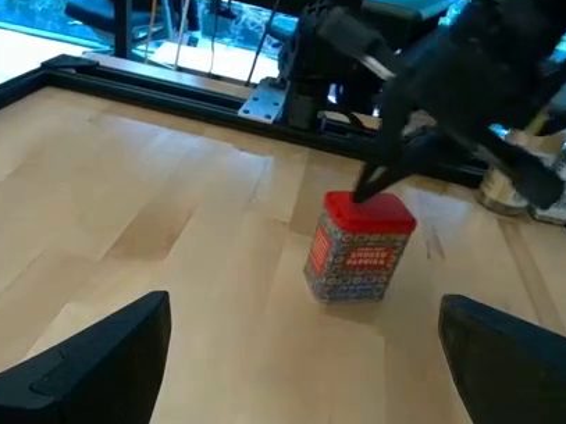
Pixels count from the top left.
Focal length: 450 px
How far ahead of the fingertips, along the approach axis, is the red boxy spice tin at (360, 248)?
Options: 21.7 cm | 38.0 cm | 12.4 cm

21.7 cm

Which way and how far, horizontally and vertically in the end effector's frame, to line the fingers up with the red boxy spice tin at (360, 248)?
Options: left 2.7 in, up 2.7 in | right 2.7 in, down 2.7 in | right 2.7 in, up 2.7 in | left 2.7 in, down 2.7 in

right 2.7 in, down 2.7 in

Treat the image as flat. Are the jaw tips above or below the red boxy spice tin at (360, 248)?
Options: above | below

below

